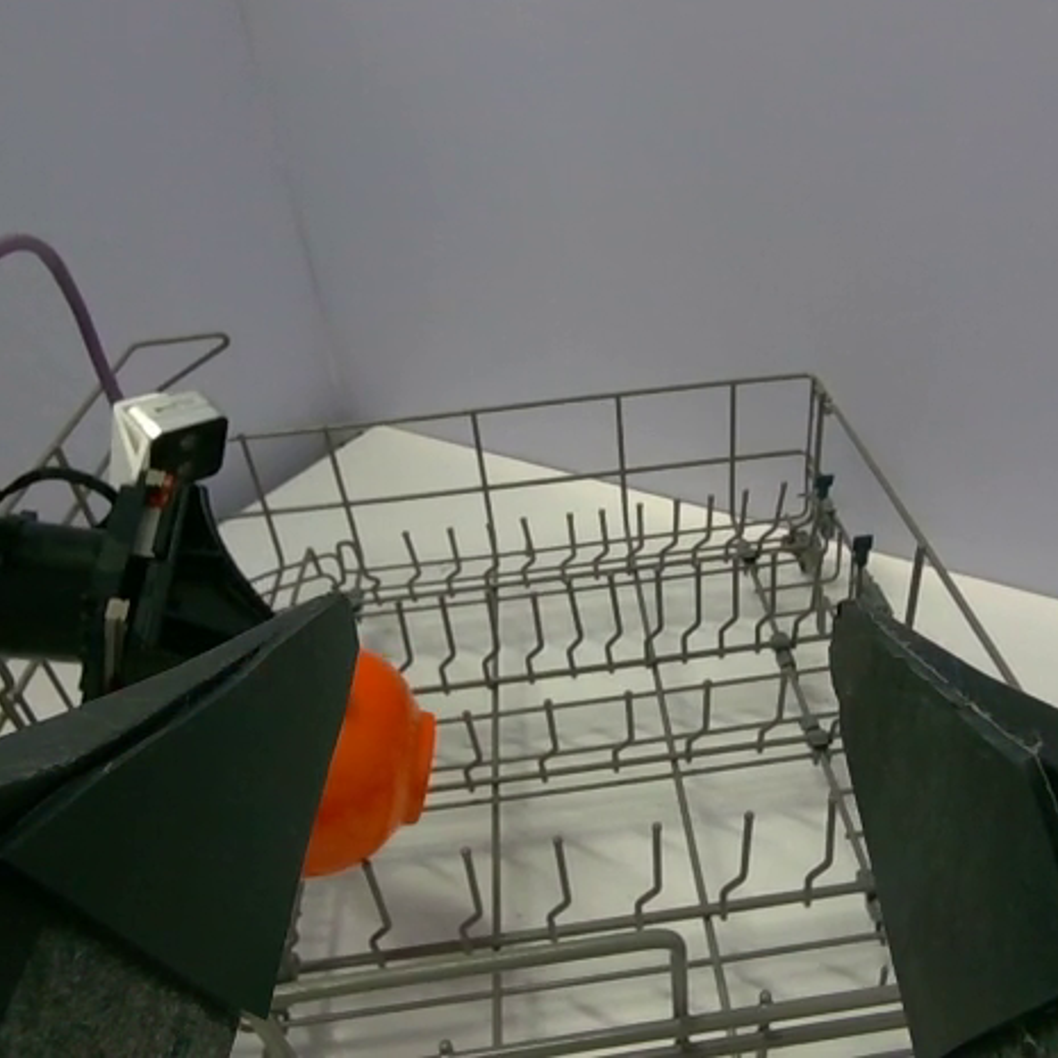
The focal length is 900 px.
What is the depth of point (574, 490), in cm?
85.3
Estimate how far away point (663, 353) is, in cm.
76.5
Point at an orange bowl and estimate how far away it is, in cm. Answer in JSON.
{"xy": [376, 790], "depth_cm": 38.3}
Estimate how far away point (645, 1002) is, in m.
0.448
